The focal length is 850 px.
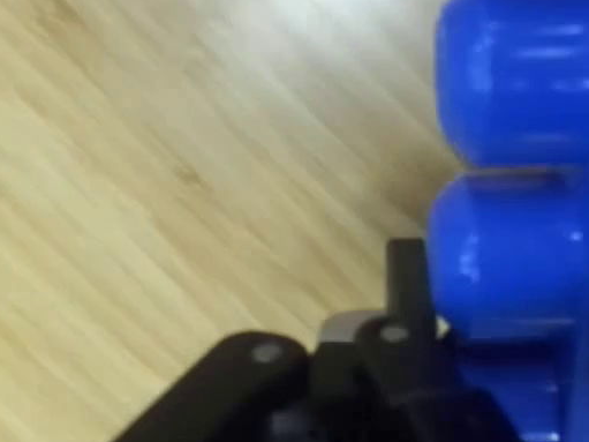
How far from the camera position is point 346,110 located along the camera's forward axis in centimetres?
18.1

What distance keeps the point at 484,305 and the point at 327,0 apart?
80 millimetres

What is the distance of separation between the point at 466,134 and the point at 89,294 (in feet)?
0.429

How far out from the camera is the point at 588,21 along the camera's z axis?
10.2 centimetres

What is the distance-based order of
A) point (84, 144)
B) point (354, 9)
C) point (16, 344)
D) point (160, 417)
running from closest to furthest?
1. point (160, 417)
2. point (354, 9)
3. point (84, 144)
4. point (16, 344)

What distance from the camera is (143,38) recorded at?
18.7 cm

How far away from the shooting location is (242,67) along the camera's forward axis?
0.183 meters

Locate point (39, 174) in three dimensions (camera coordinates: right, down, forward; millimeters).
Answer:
(-59, -11, 206)

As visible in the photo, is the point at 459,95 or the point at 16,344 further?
the point at 16,344

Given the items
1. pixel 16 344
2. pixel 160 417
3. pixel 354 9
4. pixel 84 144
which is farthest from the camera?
pixel 16 344

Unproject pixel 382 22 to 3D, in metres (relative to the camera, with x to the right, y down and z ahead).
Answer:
(0.018, -0.041, 0.172)

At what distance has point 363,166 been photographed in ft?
0.605

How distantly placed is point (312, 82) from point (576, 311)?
0.083 m

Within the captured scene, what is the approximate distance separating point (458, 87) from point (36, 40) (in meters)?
0.117

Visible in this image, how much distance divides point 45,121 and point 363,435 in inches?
4.60

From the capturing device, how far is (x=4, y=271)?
0.219 metres

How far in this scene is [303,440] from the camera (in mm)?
117

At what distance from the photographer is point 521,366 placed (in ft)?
0.435

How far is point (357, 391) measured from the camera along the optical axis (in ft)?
0.394

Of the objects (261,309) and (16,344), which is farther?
(16,344)

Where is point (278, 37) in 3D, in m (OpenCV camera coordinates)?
(-0.003, -0.039, 0.179)

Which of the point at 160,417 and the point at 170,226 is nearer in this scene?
the point at 160,417
